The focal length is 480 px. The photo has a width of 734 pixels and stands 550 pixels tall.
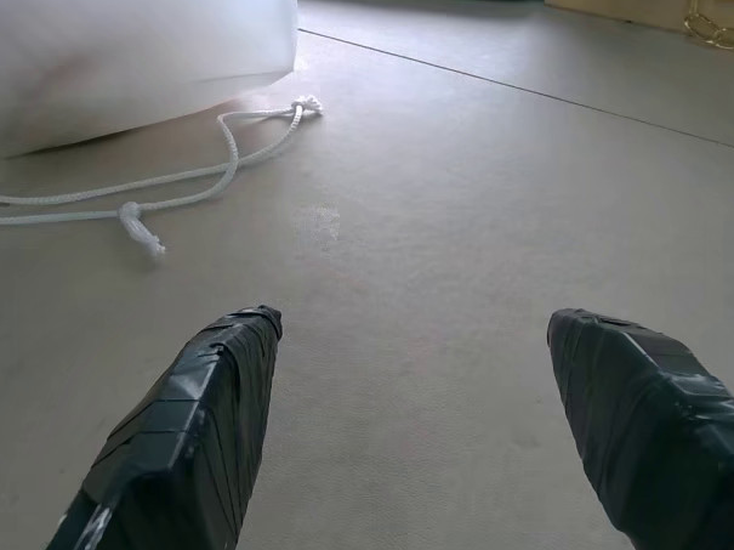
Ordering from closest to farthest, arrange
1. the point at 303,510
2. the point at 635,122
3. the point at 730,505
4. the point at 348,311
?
the point at 730,505
the point at 303,510
the point at 348,311
the point at 635,122

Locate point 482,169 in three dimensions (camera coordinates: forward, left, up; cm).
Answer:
(22.3, -5.4, 4.9)

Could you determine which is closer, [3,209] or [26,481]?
[26,481]

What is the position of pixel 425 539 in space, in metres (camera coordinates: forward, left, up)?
(0.114, -0.014, -0.064)

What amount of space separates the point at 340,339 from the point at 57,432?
85 millimetres

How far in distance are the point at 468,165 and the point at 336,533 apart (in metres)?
0.168

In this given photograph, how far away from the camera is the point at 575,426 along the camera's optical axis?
0.292 feet

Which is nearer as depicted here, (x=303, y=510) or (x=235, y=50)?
(x=303, y=510)

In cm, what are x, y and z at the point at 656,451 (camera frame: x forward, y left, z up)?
(6.3, -3.9, -2.4)

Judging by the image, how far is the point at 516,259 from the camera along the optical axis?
0.182m

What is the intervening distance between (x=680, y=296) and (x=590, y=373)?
11.1 cm

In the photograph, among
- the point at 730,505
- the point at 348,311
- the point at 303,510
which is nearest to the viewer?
the point at 730,505

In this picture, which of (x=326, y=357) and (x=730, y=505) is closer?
(x=730, y=505)

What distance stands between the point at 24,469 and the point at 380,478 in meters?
0.094

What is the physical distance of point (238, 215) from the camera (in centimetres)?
19.8

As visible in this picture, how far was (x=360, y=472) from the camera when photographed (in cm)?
12.5

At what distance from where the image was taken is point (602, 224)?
0.196 meters

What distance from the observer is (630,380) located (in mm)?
70

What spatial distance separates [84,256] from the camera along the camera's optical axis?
0.178 metres

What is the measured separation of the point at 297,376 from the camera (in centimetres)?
14.5

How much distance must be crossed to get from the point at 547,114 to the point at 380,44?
0.126 m

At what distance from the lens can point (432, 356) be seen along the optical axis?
0.151 metres

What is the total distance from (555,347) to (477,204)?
115 millimetres
